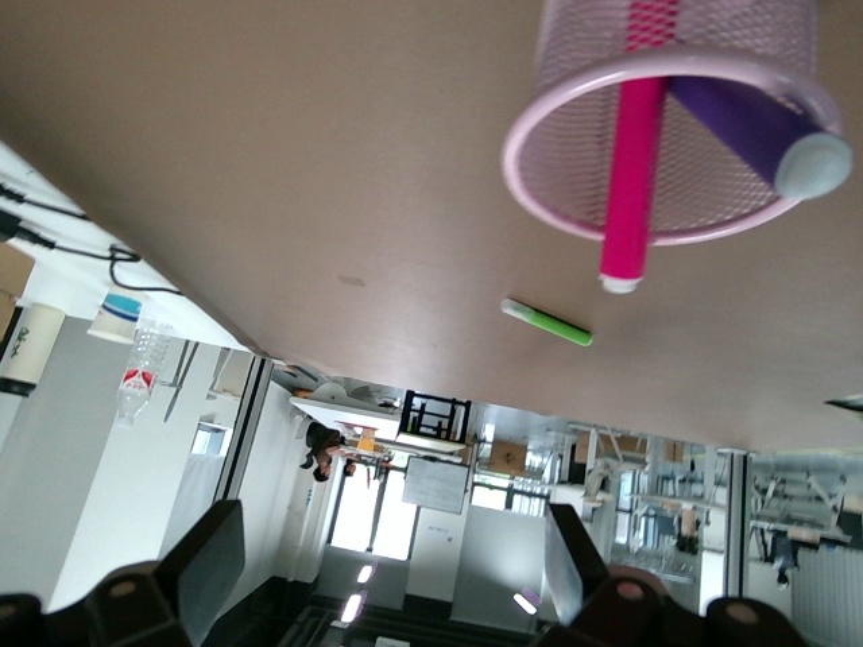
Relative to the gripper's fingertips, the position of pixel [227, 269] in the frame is higher.
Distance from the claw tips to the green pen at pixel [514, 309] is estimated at 41.2 centimetres.
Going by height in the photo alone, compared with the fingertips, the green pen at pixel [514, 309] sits higher.
